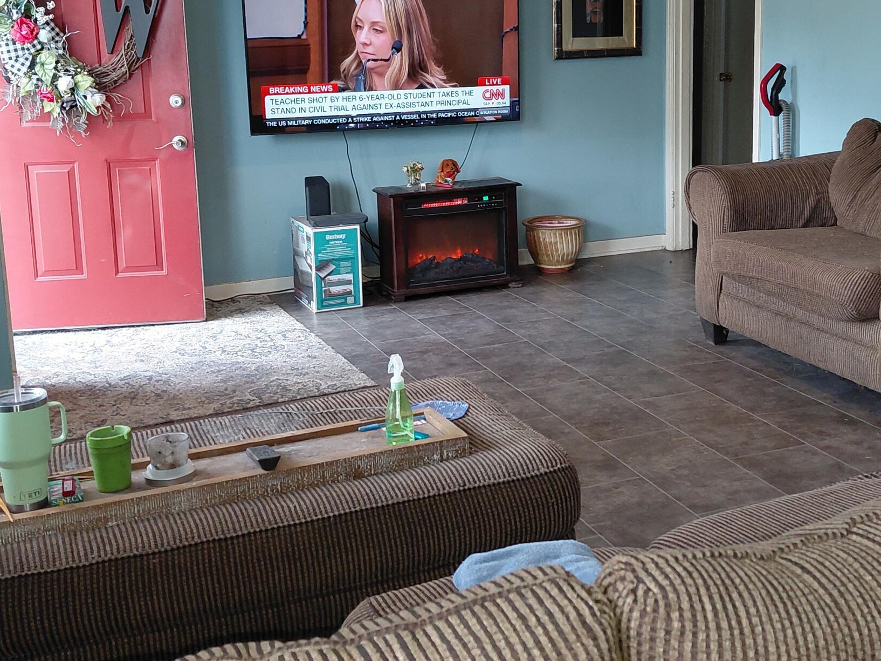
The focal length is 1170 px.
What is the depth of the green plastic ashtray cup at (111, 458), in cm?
230.1
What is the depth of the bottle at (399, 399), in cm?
251.7
